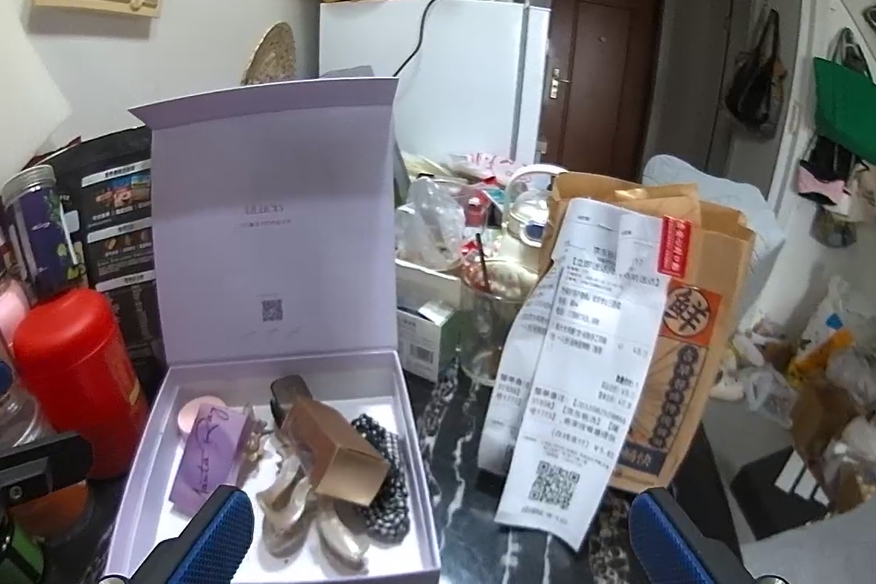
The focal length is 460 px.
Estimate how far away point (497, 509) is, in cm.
32.7
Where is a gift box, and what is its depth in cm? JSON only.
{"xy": [271, 180], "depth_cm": 35.3}
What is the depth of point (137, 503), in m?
0.276
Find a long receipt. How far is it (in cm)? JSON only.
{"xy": [565, 395], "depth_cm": 31.7}
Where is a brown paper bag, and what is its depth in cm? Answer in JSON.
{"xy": [702, 301], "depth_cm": 26.3}
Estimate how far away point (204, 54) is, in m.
0.588
